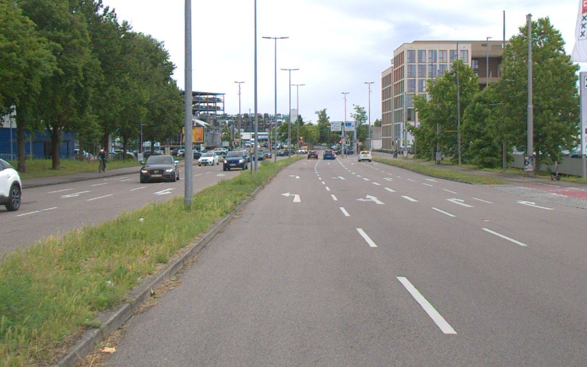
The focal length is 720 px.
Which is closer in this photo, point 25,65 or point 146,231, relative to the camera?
point 146,231

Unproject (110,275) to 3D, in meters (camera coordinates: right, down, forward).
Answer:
(-1.92, 0.92, 7.62)

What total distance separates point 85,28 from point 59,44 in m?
2.36

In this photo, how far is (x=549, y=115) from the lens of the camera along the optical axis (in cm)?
4715

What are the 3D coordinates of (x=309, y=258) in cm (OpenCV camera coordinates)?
(24, 107, 1084)

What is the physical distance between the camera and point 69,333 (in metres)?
5.40

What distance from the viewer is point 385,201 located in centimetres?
2412

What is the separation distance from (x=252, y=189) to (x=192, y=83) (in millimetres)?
10122

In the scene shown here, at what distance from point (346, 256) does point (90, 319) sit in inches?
224

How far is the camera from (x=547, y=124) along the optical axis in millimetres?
45591

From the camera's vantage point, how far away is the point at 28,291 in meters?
5.59

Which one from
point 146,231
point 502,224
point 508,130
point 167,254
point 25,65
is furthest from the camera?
point 508,130

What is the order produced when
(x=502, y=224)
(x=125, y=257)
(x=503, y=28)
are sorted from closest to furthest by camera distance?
(x=125, y=257)
(x=502, y=224)
(x=503, y=28)

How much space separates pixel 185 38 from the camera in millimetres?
16456

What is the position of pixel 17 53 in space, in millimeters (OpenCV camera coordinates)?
(-15547, -6973, 40594)

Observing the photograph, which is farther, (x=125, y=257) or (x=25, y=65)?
(x=25, y=65)

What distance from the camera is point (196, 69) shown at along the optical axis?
54.6 feet

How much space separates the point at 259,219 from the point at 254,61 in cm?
2764

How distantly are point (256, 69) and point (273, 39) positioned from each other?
91.3ft

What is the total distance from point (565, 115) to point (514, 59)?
17.1ft

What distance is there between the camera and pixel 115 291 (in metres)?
6.92

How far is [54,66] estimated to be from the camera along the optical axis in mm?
42629

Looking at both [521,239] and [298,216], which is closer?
[521,239]
